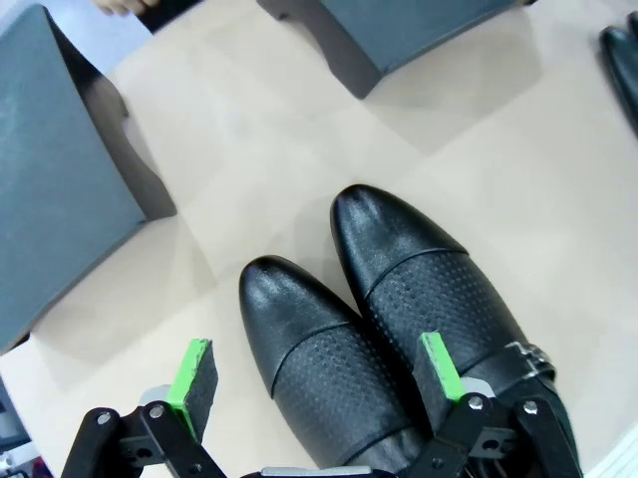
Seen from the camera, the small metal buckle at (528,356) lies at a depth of 17 centimeters.
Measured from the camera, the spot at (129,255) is 28 centimeters away.
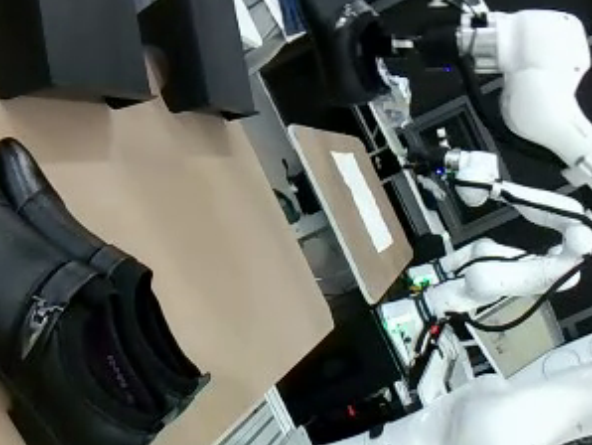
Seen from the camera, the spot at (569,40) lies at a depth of 93 centimeters.
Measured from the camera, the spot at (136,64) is 80 centimeters away.
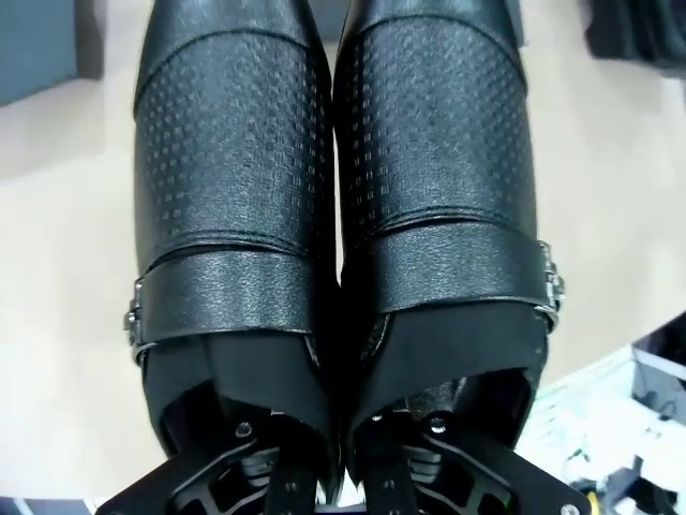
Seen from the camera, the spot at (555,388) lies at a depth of 60 centimeters.
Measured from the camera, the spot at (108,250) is 29 centimeters away.
